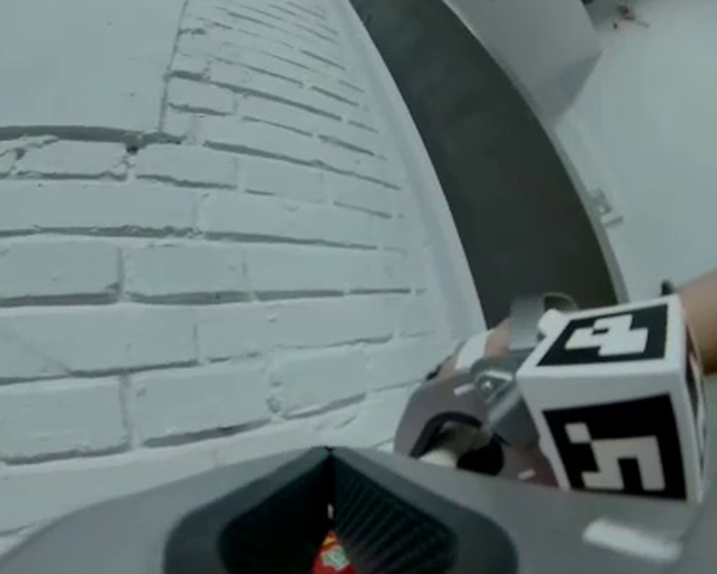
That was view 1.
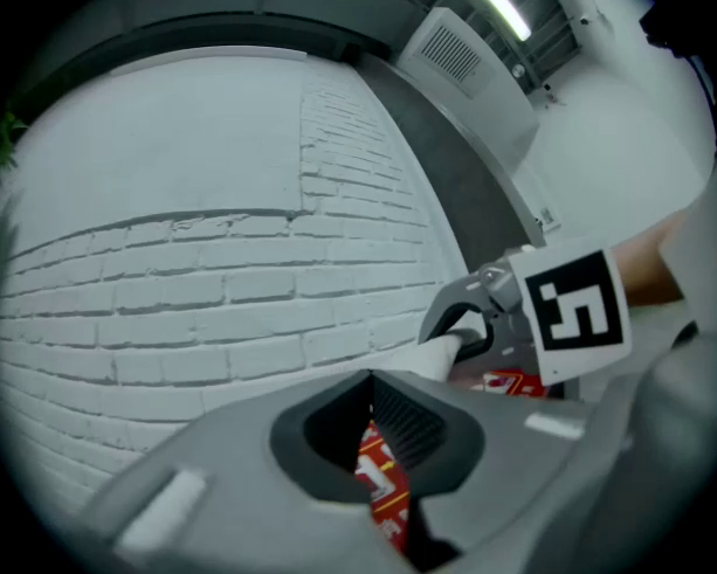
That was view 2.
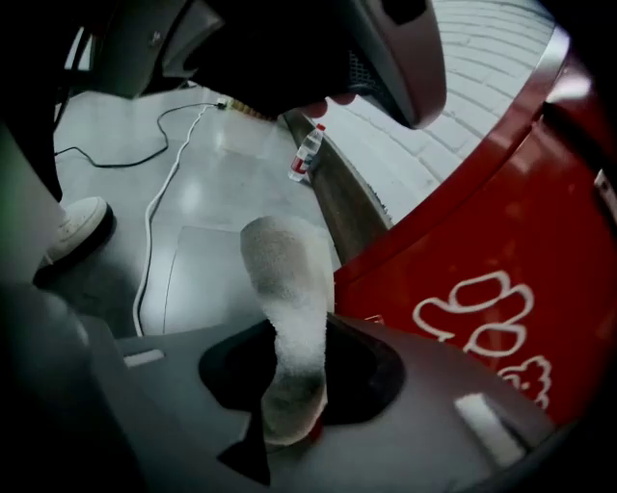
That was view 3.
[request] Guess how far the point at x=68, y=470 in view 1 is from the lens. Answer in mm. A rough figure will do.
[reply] Approximately 128 mm.
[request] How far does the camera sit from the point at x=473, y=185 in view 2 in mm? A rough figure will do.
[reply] 429 mm or so.
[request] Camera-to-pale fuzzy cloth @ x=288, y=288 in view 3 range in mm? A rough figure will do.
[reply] I'd estimate 82 mm.
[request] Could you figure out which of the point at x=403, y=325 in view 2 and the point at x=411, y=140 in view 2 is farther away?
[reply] The point at x=411, y=140 in view 2, it's more distant.
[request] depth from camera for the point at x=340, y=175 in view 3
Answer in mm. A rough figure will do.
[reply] The camera is 419 mm from the point at x=340, y=175 in view 3.
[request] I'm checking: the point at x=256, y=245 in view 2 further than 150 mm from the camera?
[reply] Yes.
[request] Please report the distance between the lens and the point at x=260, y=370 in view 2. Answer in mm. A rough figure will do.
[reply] Roughly 245 mm.
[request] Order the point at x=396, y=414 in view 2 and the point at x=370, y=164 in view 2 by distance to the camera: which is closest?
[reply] the point at x=396, y=414 in view 2
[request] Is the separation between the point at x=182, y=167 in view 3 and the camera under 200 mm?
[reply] No.
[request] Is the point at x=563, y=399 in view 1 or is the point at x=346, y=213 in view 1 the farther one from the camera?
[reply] Looks like the point at x=346, y=213 in view 1.
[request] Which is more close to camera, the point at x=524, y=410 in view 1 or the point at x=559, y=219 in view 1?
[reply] Closer: the point at x=524, y=410 in view 1
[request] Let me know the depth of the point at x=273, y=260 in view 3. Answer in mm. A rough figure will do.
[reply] The camera is 86 mm from the point at x=273, y=260 in view 3.
